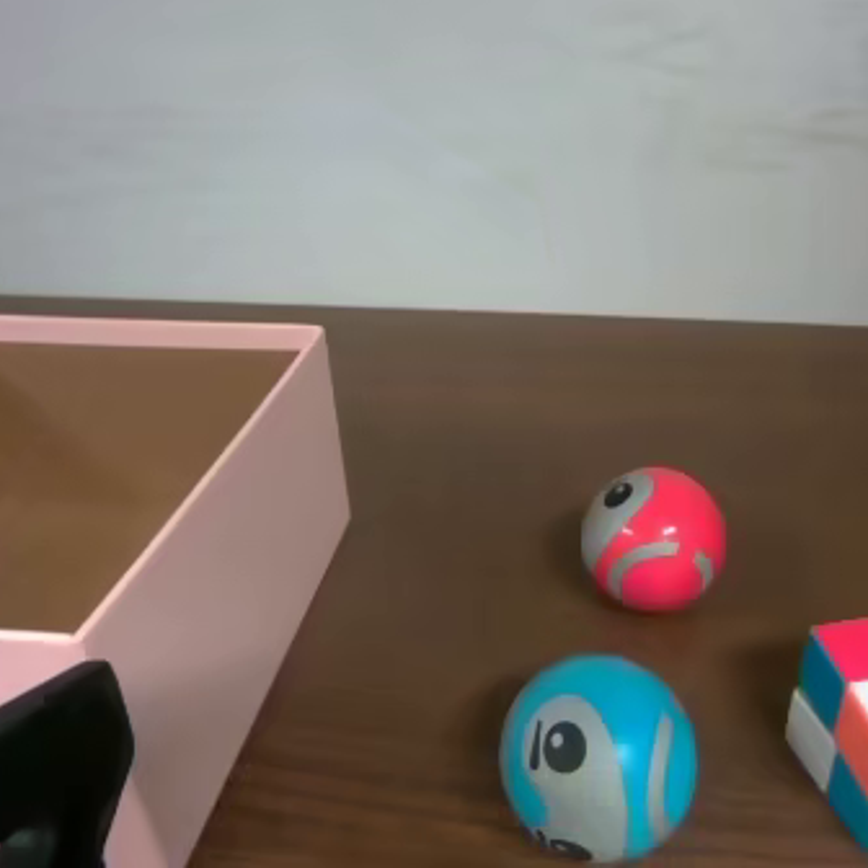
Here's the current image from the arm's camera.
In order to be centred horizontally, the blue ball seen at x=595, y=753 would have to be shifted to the left.
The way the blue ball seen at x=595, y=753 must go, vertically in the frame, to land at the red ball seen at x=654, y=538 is up.
